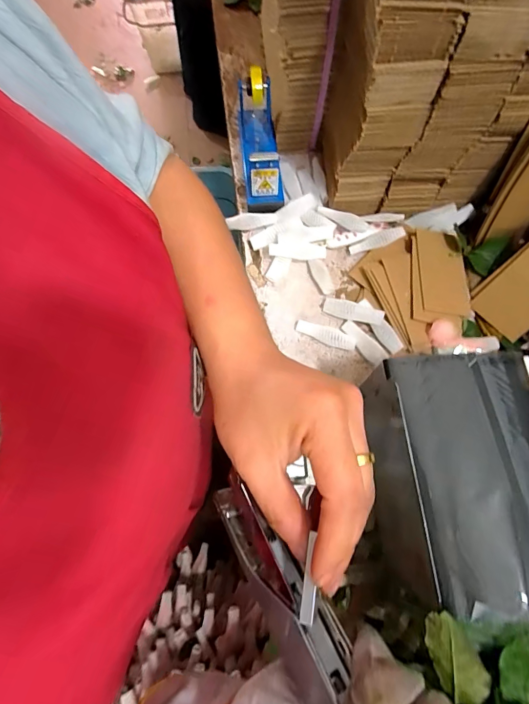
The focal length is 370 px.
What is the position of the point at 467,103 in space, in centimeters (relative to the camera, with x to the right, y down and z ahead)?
(24.5, -30.0, 40.1)

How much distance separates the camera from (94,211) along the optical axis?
177 mm

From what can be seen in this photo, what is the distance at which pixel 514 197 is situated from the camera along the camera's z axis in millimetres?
483

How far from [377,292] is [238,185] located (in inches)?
12.38

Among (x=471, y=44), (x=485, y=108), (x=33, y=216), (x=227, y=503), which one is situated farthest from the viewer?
(x=485, y=108)

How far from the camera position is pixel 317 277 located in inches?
22.31

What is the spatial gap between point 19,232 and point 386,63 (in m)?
0.41

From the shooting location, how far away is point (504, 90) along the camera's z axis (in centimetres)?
39.0

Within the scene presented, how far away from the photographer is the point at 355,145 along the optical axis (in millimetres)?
452

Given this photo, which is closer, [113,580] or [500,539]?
[113,580]

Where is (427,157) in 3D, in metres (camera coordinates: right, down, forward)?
(0.229, -0.275, 0.480)

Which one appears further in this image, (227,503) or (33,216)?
(227,503)

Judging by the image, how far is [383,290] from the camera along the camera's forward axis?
1.781 ft

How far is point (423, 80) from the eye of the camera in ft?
1.25

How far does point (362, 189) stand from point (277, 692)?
558mm

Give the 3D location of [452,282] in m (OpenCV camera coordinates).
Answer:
(0.292, -0.111, 0.547)

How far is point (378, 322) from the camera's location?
0.52 metres

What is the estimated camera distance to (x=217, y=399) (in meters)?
0.20

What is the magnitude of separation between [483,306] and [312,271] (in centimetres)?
26.5

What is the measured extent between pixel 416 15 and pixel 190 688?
0.54 meters

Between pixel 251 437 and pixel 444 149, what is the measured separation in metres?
0.50

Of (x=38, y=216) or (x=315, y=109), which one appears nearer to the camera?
(x=38, y=216)

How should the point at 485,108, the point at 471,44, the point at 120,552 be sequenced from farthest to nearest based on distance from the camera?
the point at 485,108 > the point at 471,44 > the point at 120,552
